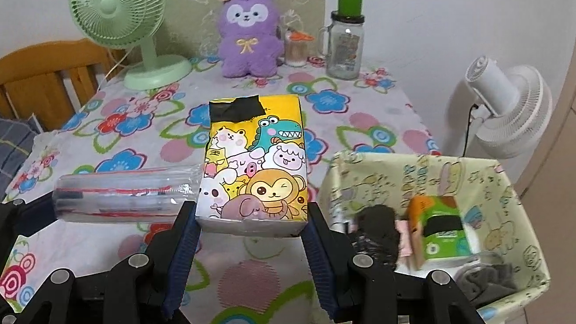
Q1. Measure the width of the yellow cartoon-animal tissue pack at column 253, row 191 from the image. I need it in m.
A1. Around 0.047 m, I'd say.

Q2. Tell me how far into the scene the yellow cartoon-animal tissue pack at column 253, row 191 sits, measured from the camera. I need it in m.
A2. Depth: 0.114 m.

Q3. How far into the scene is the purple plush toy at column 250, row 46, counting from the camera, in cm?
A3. Approximately 54.0 cm.

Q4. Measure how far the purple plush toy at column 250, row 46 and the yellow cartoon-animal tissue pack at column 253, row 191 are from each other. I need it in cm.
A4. My estimate is 47.8 cm.

